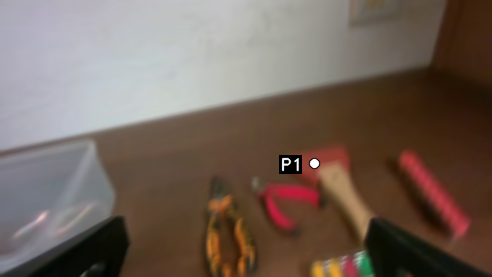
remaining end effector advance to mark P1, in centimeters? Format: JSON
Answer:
{"result_cm": 25.9}
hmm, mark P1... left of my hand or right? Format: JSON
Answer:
{"result": "right"}
